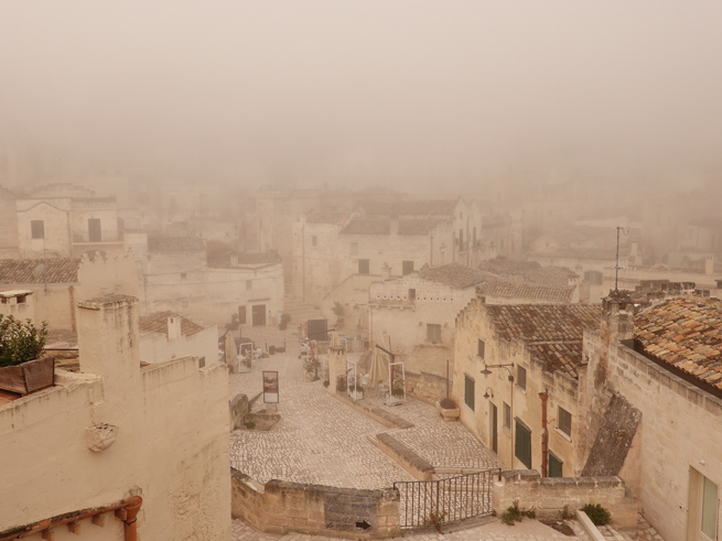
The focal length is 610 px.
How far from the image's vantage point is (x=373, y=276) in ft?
153

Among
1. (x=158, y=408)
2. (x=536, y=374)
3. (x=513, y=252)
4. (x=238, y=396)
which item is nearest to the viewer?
(x=158, y=408)

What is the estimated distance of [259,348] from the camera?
37372 millimetres

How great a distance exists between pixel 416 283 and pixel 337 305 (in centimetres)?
1404

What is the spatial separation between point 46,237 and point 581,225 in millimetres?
50695

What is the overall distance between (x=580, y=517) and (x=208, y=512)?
22.7 feet

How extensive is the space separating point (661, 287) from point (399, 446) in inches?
375

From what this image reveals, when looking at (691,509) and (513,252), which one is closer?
(691,509)

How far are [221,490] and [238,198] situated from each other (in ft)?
221

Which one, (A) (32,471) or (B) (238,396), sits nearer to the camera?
(A) (32,471)

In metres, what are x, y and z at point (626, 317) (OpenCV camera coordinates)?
(5.77, 1.03, 13.47)

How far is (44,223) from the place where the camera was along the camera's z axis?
39.0m

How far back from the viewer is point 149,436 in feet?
31.3

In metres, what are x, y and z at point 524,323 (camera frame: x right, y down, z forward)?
(5.62, 1.82, 21.29)

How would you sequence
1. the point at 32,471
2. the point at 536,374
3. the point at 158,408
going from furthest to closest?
the point at 536,374, the point at 158,408, the point at 32,471

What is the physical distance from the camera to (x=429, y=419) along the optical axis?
2419 cm

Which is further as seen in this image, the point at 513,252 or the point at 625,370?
the point at 513,252

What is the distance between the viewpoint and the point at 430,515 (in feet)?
41.6

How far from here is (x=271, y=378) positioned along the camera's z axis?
24787 mm

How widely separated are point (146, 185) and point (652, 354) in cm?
6737

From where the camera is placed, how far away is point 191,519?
10.4 m

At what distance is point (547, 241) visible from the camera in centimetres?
5937

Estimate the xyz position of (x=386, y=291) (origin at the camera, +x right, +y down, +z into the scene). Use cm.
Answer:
(136, 113, 3327)
